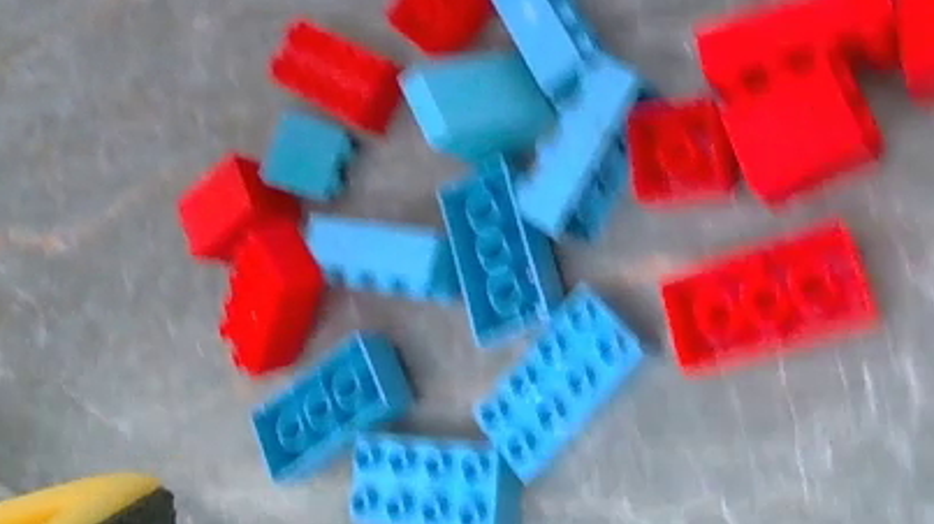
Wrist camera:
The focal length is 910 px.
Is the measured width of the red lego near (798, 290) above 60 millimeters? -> No
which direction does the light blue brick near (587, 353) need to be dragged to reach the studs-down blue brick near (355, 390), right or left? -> Left
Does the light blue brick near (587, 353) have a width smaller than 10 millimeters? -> No
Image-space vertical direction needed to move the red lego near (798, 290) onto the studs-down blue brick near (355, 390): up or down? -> Down
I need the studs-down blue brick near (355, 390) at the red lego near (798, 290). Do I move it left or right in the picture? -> Right
